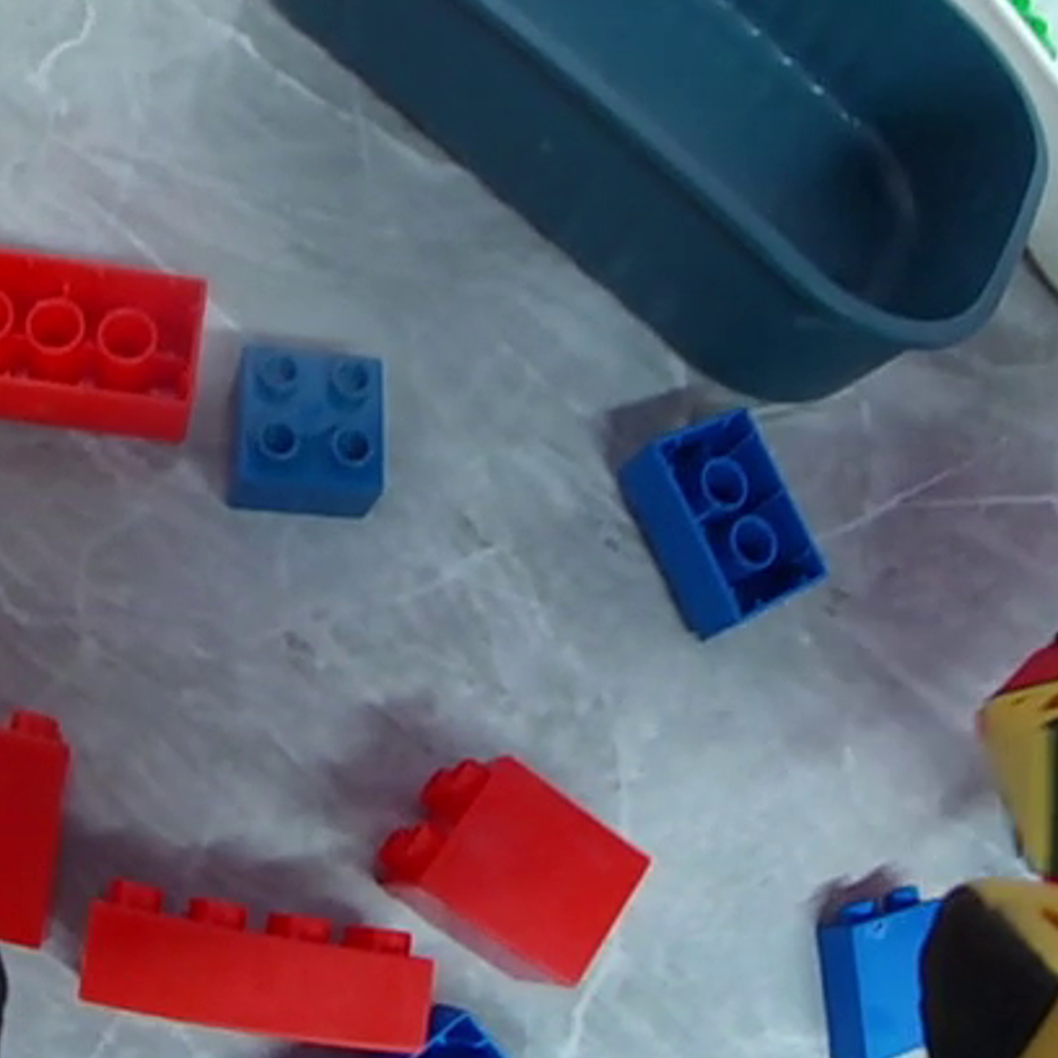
Left/right direction to push the flipped blue brick at [717, 517] to the square blue brick at [307, 408]: left.
The way the chunky red block at [530, 877] must go, vertically in the frame, to land at the flipped blue brick at [717, 517] is up.
In this photo, the way the chunky red block at [530, 877] must go, left or right, to reach the square blue brick at [307, 408] is left.
